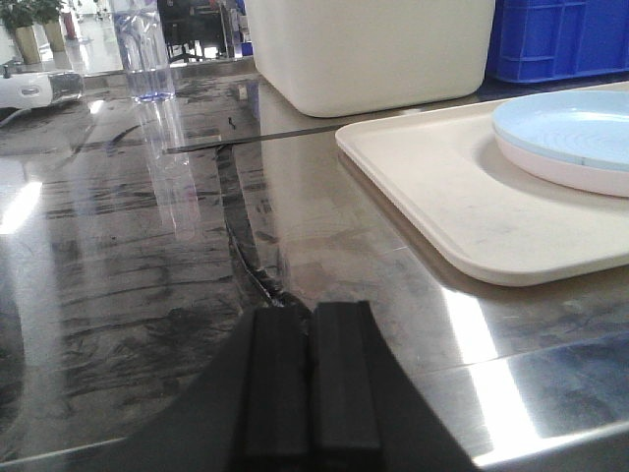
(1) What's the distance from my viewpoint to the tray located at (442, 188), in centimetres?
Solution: 33.6 cm.
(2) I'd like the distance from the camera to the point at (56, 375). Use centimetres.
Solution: 20.7 cm.
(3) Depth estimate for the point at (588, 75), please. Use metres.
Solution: 0.554 m.
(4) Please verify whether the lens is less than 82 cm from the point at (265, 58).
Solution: Yes.
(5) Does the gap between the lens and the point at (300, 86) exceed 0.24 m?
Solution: Yes.
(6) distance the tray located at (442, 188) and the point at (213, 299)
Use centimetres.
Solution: 17.8 cm.
